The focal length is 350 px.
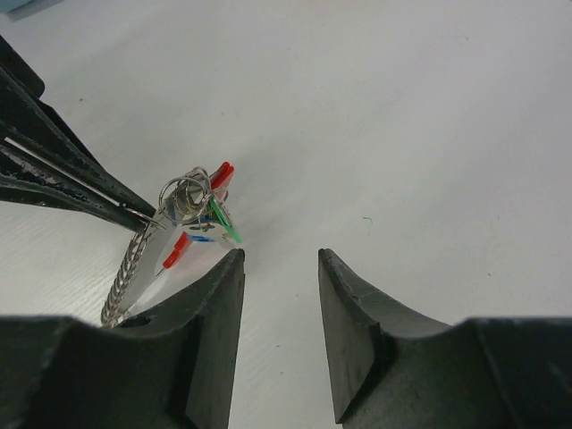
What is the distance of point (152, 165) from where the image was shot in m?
0.308

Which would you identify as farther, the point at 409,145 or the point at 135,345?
the point at 409,145

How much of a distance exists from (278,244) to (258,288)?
4.1 centimetres

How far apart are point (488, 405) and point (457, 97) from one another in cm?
39.6

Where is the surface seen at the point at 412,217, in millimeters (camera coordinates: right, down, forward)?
(118, 2, 326)

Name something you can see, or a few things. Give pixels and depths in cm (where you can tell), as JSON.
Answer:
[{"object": "ring", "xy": [182, 192]}, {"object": "keys", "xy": [204, 214], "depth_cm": 17.5}]

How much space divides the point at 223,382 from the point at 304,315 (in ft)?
0.662

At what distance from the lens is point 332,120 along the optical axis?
341 millimetres

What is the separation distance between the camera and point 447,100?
0.364 m

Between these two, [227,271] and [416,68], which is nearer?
[227,271]

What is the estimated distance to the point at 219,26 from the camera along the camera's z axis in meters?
0.352

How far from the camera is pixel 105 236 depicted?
0.946 feet

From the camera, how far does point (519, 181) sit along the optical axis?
350 mm

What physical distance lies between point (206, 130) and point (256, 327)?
0.182m

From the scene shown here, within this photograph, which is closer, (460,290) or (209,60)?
(460,290)

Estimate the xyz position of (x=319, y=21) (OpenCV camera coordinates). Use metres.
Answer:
(0.036, -0.206, 0.369)

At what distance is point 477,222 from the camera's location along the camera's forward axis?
333 millimetres

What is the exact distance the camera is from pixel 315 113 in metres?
0.341
